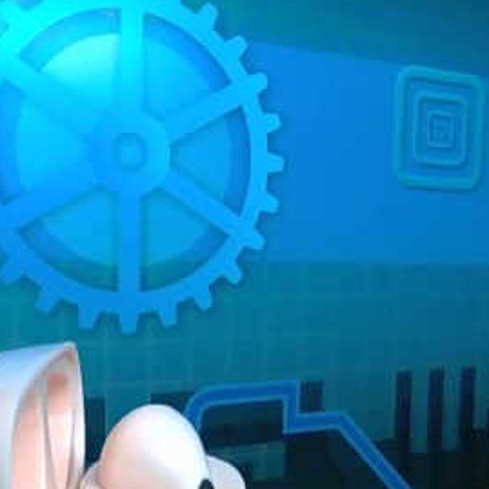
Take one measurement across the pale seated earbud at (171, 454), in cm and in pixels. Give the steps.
True size ≈ 1.2 cm
Edges: (106, 443), (207, 461)
Apparent size = √((207 − 106)² + (461 − 443)²) = 103 px
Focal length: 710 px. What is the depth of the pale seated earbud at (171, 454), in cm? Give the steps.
Distance = focal length × true size ÷ apparent size = 710 × 1.2 ÷ 103 = 8.3 cm
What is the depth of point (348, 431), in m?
0.677
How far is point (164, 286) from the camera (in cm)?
59.2
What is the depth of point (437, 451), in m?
0.723
